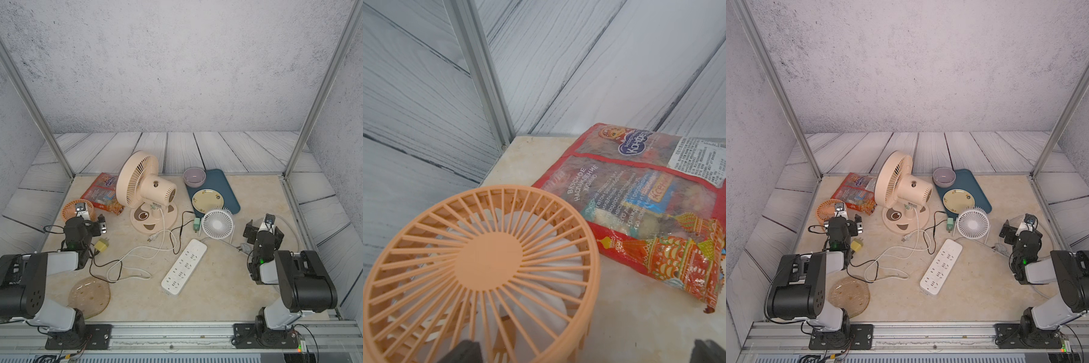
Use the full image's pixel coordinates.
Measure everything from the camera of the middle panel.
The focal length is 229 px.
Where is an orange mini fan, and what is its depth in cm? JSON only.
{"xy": [489, 257], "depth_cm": 14.6}
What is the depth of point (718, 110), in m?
0.339
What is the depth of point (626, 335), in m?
0.171
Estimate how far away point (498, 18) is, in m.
0.332
